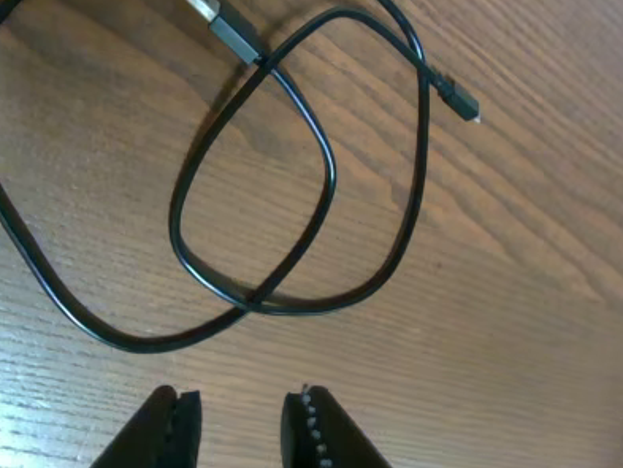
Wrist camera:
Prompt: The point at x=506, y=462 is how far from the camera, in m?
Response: That's 0.349 m.

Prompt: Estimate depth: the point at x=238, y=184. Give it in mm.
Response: I'd say 210 mm.

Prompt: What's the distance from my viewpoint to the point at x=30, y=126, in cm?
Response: 16.3 cm from the camera.

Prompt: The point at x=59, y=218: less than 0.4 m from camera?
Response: yep

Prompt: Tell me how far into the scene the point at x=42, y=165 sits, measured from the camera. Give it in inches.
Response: Its depth is about 6.6 in.

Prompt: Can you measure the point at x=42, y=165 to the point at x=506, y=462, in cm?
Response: Straight line: 33.1 cm.

